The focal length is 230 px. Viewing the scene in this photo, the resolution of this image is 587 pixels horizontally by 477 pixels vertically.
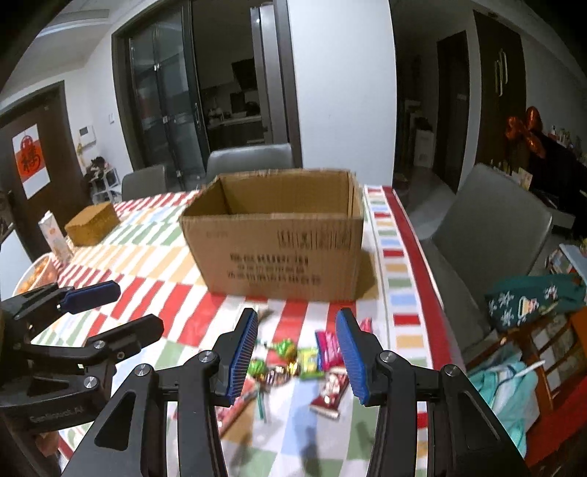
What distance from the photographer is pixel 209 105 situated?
9.990ft

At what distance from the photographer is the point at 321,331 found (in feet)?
0.922

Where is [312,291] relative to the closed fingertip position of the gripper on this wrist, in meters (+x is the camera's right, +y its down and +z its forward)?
(0.020, 0.018, 0.183)

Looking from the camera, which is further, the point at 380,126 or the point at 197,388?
the point at 380,126

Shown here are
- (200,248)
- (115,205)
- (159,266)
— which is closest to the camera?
(200,248)

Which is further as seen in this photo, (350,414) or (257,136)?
(257,136)

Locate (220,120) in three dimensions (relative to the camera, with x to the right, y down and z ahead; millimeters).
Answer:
(-1262, -2201, 3137)

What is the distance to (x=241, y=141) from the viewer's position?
319.9 cm

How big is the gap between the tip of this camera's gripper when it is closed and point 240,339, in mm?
45

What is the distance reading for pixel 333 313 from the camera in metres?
0.313

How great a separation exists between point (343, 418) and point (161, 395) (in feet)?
0.693

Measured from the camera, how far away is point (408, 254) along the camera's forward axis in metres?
0.393

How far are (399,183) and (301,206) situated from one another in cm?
180.1

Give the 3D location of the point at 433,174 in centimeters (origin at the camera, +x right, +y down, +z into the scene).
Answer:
(200.0, -115.2, 274.5)

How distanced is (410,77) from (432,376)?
413.7 cm

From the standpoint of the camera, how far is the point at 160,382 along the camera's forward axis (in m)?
0.065

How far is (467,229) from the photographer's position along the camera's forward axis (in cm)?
57.6

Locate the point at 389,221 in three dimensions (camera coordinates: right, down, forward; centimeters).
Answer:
(21.3, -7.1, 48.5)

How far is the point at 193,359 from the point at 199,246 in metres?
0.235

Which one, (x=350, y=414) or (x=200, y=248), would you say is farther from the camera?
(x=200, y=248)

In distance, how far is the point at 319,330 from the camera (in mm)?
294

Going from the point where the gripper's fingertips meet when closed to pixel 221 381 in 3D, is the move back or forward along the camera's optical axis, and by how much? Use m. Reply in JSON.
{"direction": "back", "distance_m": 0.060}

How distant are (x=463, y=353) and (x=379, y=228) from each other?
42.0cm

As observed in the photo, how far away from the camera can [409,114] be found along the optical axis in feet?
9.088

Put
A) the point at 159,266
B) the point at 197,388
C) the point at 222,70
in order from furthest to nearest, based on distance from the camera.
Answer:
the point at 222,70 > the point at 159,266 > the point at 197,388

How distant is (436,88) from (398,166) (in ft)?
4.752

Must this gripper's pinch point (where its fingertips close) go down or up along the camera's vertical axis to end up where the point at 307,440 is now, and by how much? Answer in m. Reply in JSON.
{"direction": "down", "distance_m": 0.163}
